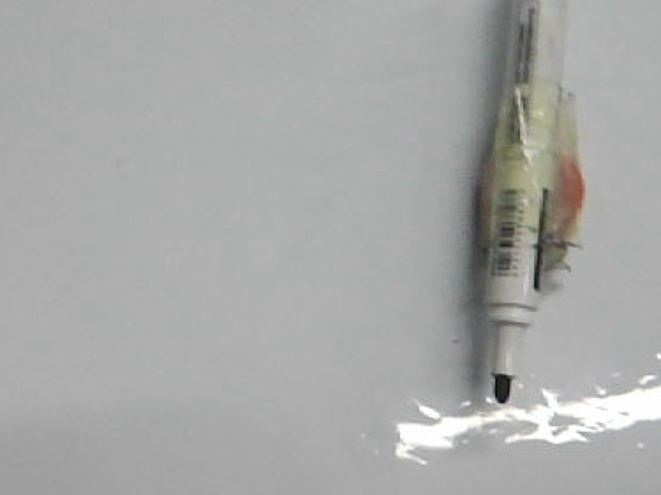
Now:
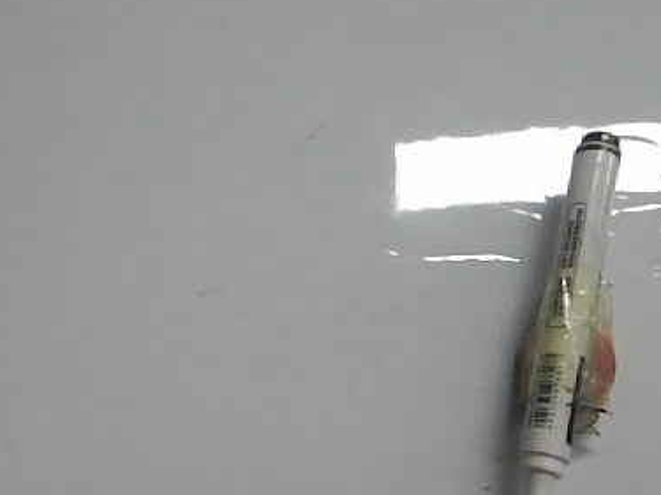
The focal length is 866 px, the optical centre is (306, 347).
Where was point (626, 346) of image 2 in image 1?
[594, 161]
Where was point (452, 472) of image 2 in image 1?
[416, 329]
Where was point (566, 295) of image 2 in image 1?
[523, 118]
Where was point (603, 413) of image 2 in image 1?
[572, 246]
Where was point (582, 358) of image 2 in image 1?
[545, 190]
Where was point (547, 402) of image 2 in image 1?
[510, 247]
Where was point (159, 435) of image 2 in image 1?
[101, 331]
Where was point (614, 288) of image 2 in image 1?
[576, 96]
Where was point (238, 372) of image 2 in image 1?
[175, 250]
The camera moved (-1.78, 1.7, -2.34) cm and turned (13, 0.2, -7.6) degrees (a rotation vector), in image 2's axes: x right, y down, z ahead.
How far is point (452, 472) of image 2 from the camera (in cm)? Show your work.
Match in image 1: (416, 329)
Lens distortion: small
Corrected for the turn = (416, 329) rotated by (-13, -0.2, 7.6) degrees = (404, 542)
Shift in y = 542 - 472 = 70 px
Pixels from centre = 542 - 347 = 195 px
Depth = (focal length × move down - pixels from centre × move ahead) / shift = (866 × 1.7 - 195 × (-2.34)) / 70 = (1472.2 - (-456.3)) / 70 = 1928.5 / 70 = 27.6 cm
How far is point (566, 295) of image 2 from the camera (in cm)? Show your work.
Match in image 1: (523, 118)
Lens distortion: small
Corrected for the turn = (523, 118) rotated by (-13, -0.2, 7.6) degrees = (528, 348)
Shift in y = 348 - 295 = 53 px
Pixels from centre = 348 - 347 = 1 px
Depth = (focal length × move down - pixels from centre × move ahead) / shift = (866 × 1.7 - 1 × (-2.34)) / 53 = (1472.2 - (-2.34)) / 53 = 1474.54 / 53 = 27.8 cm
